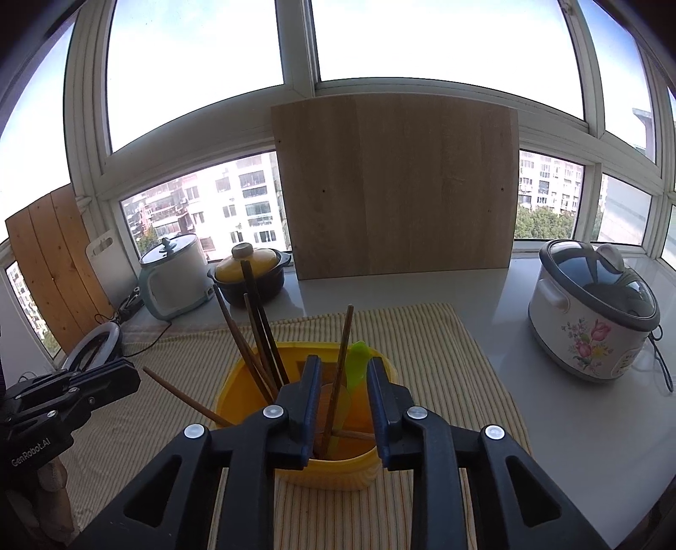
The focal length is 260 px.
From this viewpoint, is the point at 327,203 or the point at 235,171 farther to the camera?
the point at 235,171

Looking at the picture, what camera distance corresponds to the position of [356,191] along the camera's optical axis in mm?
518

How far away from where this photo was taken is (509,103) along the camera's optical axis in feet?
1.416

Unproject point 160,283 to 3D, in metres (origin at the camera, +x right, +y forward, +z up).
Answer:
(-0.403, 0.483, 0.024)

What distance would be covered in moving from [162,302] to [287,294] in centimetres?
30.2

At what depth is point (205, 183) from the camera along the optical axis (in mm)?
598

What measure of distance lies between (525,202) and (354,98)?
575 millimetres

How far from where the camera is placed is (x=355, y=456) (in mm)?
261

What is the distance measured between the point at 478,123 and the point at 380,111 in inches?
8.68

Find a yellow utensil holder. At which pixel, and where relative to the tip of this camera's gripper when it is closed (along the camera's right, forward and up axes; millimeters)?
(363, 470), offset (15, 12, -79)

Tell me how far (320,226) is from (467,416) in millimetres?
465

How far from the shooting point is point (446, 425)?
70 millimetres

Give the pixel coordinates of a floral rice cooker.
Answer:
(592, 313)

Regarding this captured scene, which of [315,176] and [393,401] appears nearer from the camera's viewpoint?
[393,401]

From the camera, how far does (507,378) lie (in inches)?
12.79

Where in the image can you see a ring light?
[93,347]

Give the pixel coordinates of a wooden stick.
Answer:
[344,347]

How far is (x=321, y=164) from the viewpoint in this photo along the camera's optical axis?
0.491 meters

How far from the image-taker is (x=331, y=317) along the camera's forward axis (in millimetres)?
486

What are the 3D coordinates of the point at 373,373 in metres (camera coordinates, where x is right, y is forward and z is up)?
(0.014, 0.108, -0.034)

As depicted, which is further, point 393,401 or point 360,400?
point 360,400

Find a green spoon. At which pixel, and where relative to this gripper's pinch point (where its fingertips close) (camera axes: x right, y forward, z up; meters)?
[357,368], offset (0.015, 0.096, -0.030)
